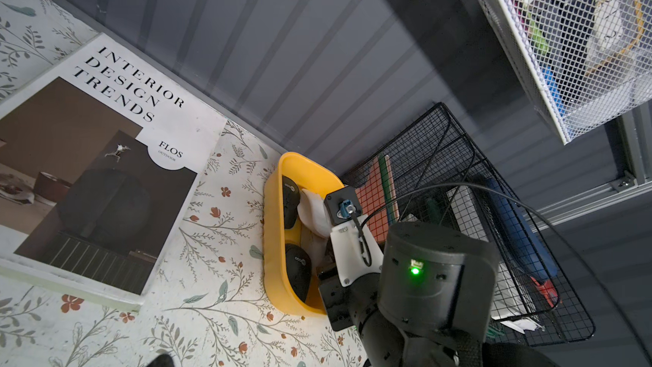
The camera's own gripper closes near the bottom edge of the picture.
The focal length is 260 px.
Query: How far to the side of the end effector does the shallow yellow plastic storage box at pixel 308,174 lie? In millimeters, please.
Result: It comes to 23 mm right.
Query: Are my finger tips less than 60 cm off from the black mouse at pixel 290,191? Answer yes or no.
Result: Yes.
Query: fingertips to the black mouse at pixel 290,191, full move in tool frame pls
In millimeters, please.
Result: Move 9 mm left, 62 mm down and 334 mm forward.
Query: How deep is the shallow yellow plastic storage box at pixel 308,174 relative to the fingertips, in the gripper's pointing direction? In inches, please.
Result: 15.2 in forward.
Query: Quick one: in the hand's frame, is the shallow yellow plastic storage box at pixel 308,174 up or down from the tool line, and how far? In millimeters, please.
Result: The gripper should go 51 mm down.
